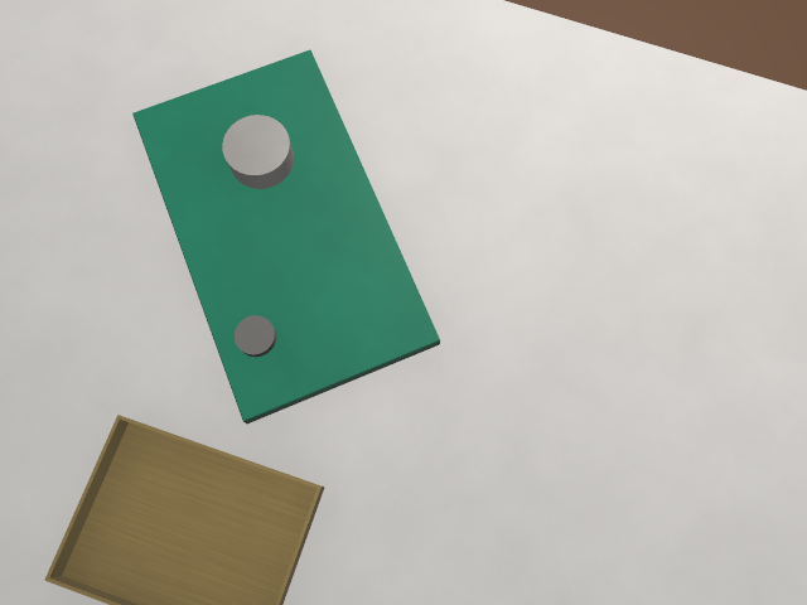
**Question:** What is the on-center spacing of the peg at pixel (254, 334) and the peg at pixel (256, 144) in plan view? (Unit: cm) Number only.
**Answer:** 11

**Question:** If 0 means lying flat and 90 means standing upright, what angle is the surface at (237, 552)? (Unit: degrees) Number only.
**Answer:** 0

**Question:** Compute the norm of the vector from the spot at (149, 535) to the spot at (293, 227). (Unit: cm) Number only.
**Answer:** 18

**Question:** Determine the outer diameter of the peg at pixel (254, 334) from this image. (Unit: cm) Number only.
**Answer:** 2

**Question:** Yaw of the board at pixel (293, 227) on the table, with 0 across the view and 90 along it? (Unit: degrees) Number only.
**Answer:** 67

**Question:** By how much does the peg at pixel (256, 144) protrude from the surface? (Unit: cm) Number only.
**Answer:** 2

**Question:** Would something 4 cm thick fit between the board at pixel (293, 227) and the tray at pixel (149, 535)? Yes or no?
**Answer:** No

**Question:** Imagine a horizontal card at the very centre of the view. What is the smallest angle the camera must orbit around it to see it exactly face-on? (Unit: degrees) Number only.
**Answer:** 16

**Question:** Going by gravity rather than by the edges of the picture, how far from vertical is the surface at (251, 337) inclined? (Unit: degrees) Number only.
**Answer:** 90

